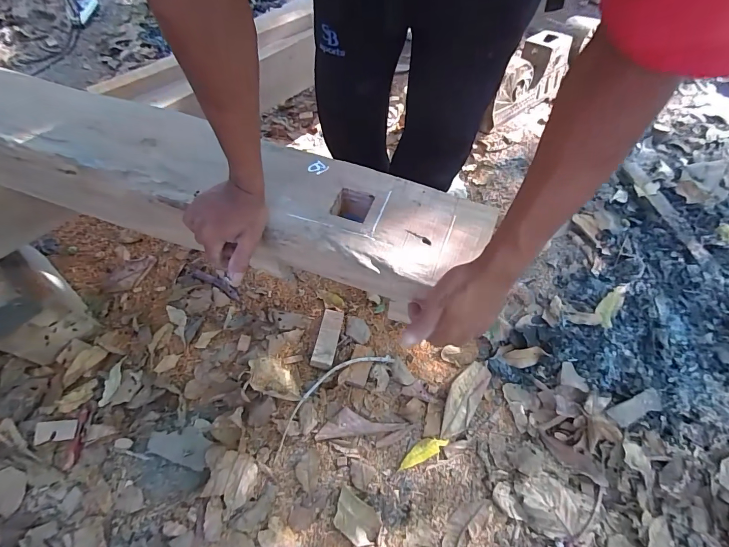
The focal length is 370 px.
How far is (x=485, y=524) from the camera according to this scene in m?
0.753

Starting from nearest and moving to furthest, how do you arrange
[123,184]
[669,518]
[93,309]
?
[123,184] < [669,518] < [93,309]

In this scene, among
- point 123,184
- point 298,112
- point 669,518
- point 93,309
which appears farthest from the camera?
point 298,112

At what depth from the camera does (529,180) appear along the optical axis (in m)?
0.347

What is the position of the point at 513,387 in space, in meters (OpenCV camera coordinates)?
(0.353, 0.269, 0.876)

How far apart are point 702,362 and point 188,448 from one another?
3.929ft

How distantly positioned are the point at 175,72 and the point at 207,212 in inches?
23.04

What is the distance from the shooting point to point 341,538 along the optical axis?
2.469 feet

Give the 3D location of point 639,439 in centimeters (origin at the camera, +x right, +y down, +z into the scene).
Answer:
(58.1, 35.1, 78.4)

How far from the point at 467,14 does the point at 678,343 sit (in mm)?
889

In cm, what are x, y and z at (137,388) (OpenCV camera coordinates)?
(-52.7, 26.6, 85.8)

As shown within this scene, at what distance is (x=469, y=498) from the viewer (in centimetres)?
77.5

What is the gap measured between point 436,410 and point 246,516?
1.498ft

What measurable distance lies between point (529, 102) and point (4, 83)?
1.335 metres

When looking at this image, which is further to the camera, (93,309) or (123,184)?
(93,309)

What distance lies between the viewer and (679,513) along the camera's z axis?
733 mm

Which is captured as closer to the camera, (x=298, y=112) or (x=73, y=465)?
(x=73, y=465)

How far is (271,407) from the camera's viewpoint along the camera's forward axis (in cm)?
86.7

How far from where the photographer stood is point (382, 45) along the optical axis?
541 millimetres

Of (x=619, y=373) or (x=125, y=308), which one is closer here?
(x=619, y=373)

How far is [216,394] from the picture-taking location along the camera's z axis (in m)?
0.867

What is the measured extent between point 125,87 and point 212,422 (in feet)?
2.485

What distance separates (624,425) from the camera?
0.791 m
